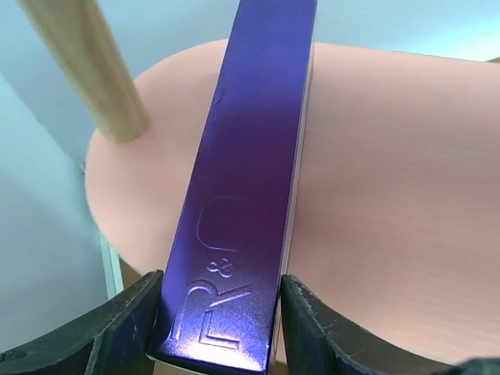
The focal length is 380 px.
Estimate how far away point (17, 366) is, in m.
0.063
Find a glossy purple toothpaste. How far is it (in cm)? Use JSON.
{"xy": [215, 321], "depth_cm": 12.3}
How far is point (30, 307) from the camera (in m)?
0.278
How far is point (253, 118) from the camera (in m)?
0.159
